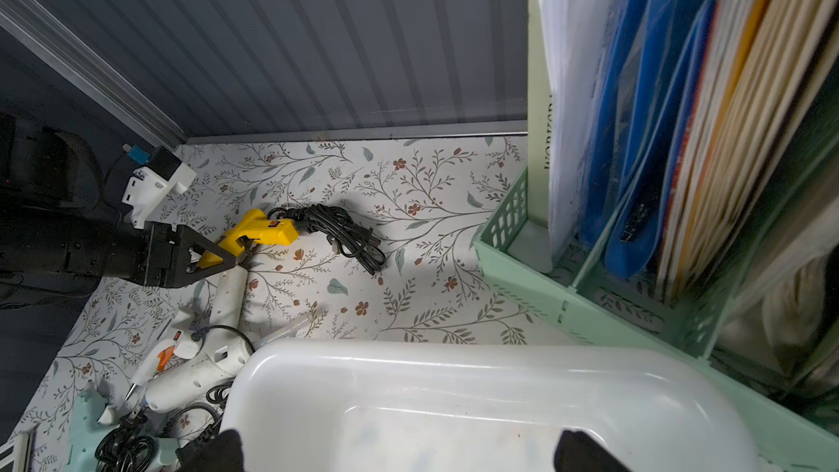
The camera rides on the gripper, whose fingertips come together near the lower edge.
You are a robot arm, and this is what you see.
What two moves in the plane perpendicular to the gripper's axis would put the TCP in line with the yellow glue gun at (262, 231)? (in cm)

left 19.9 cm, down 7.8 cm

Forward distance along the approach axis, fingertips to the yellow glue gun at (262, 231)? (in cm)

35.2 cm

